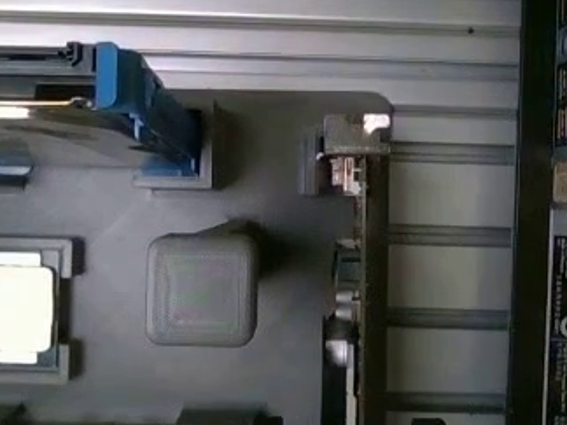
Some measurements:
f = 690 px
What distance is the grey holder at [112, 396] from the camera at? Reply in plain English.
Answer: The grey holder at [112, 396] sits about 32 centimetres away.
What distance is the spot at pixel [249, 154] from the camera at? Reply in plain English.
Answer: The spot at pixel [249, 154] sits about 32 centimetres away.
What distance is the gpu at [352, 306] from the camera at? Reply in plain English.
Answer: The gpu at [352, 306] sits about 25 centimetres away.
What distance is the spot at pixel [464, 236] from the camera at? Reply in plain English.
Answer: The spot at pixel [464, 236] sits about 32 centimetres away.
